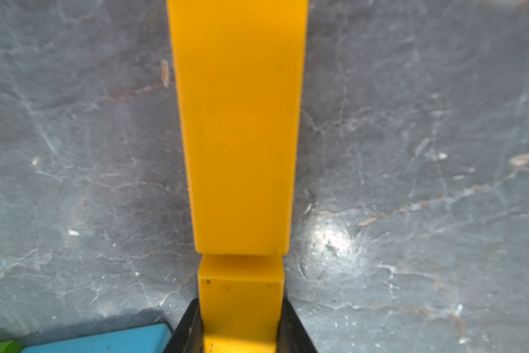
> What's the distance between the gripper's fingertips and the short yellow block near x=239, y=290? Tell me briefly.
Looks like 2.6 centimeters.
